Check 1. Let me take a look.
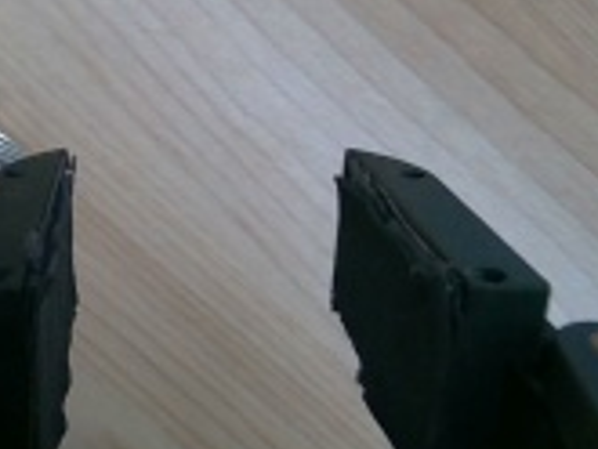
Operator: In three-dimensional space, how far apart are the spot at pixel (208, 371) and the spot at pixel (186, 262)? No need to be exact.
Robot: roughly 25 millimetres
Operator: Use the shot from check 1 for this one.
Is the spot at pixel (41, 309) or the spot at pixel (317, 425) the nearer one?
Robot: The spot at pixel (41, 309), it seems.
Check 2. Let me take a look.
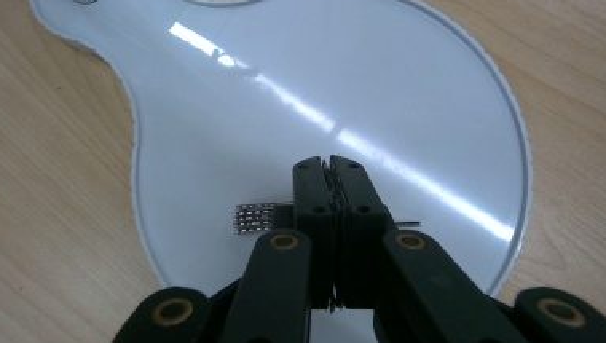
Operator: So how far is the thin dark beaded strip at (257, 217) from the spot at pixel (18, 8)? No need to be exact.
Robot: 172 millimetres
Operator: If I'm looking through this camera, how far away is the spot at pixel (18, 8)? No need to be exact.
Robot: The camera is 179 millimetres from the spot at pixel (18, 8).
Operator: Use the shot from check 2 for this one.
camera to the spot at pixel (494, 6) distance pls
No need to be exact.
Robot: The depth is 159 millimetres.
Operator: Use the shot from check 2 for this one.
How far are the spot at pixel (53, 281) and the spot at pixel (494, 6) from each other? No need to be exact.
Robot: It comes to 248 millimetres.
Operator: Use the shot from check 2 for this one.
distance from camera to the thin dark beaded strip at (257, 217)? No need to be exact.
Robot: Roughly 149 millimetres from the viewpoint.
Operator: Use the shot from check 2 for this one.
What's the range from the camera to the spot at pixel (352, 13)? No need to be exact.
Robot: 153 millimetres, roughly.
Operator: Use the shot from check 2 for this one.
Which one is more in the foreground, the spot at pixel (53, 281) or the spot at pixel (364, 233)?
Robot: The nearer one is the spot at pixel (364, 233).
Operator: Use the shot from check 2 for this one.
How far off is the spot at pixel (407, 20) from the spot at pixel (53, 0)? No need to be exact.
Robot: I get 170 millimetres.
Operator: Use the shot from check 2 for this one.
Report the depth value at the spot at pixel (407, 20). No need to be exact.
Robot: The camera is 150 millimetres from the spot at pixel (407, 20).
